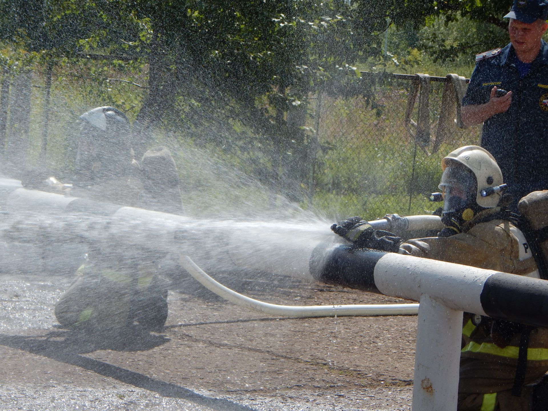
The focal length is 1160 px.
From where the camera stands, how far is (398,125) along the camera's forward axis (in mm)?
16969

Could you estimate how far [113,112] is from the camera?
347 inches

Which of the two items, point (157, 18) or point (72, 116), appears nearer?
point (157, 18)

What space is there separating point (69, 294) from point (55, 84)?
727 centimetres

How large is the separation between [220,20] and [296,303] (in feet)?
9.23

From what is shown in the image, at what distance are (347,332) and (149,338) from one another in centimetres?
142

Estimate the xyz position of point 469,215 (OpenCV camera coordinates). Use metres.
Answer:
(0.83, 0.04, 4.92)

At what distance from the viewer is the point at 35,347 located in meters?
6.58

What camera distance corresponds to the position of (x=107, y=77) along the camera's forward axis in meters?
13.1

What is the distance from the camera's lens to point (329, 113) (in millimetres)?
13328

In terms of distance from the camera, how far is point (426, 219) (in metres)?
6.48

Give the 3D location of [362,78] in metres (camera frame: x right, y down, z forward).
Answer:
(0.91, -1.30, 11.92)

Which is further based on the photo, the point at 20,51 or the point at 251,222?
the point at 20,51

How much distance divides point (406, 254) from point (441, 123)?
9955mm

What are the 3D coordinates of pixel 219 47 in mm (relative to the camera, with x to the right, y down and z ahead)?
(-486, -1422, 10422)

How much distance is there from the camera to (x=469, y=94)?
6.86 m

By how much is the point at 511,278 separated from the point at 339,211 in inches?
479

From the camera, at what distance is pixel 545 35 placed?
3177 cm

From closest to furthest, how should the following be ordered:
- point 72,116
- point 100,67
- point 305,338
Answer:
point 305,338 < point 100,67 < point 72,116

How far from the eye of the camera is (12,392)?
5277mm

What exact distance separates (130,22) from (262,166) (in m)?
1.86

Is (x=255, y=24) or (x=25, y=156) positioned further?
(x=25, y=156)

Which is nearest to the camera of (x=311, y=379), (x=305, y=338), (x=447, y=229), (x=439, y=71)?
(x=447, y=229)
